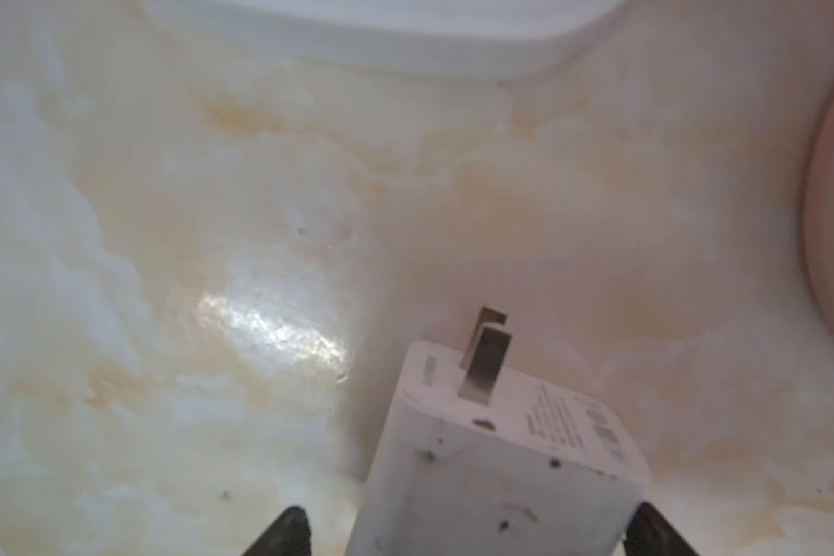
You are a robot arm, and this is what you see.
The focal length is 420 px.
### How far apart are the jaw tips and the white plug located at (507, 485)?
24 mm.

